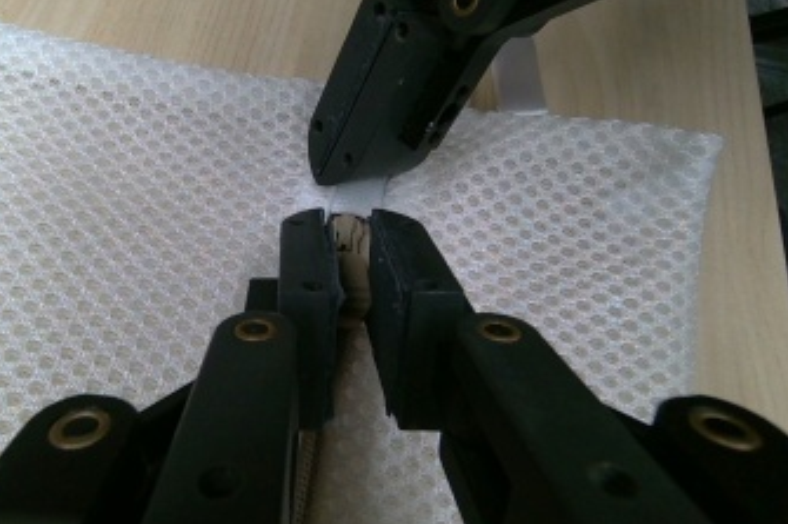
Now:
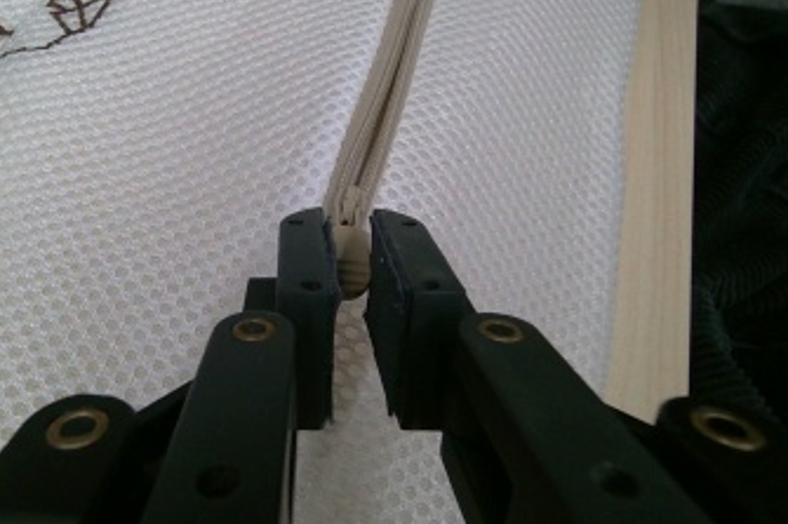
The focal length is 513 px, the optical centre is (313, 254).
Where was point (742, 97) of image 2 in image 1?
out of view
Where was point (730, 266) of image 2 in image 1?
out of view
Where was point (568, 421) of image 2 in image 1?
on the gripper
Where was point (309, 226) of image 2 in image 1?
on the gripper
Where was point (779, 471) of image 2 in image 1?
on the gripper
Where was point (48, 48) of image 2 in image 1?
out of view
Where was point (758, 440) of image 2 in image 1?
on the gripper
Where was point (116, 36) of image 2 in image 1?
out of view
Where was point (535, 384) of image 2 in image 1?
on the gripper
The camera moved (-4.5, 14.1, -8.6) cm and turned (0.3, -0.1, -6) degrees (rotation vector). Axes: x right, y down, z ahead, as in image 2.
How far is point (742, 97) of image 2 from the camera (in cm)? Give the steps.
In image 1: out of view, so can't triangulate
Estimated depth: about 22.2 cm
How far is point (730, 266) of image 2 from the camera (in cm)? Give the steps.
In image 1: out of view, so can't triangulate
Estimated depth: about 18.2 cm
